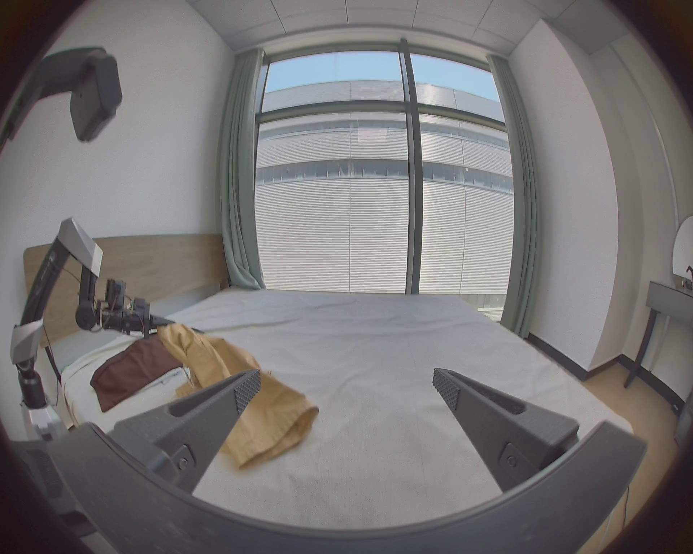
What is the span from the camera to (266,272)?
5.178ft

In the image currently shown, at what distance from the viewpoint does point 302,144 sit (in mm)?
1413

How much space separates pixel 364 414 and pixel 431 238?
134.5 cm

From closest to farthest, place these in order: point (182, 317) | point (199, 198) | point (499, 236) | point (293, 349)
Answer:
point (293, 349)
point (182, 317)
point (199, 198)
point (499, 236)

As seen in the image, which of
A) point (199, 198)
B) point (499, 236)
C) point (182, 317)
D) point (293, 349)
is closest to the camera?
point (293, 349)

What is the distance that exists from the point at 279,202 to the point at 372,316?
1.215 metres

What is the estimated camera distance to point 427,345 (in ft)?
2.282

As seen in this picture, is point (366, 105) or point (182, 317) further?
point (366, 105)

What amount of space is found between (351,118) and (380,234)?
1.084 metres

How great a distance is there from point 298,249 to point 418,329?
1.134 m

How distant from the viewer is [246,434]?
0.897ft

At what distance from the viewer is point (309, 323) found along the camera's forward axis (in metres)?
0.912

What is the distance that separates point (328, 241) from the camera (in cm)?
153.1

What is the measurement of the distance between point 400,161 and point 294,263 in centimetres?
126.5

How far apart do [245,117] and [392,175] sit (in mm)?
1393

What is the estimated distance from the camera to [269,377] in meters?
0.387

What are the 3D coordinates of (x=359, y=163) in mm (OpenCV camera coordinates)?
(113, -950, 1420)

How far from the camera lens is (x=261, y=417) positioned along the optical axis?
1.106ft

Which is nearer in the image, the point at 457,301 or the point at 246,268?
the point at 457,301

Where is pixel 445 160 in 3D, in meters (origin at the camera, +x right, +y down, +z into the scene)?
(0.818, -0.956, 1.274)

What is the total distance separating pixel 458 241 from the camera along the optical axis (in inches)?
53.93

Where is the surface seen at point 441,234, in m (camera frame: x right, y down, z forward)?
(0.765, -0.339, 1.377)

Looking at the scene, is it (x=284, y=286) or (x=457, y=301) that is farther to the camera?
(x=284, y=286)
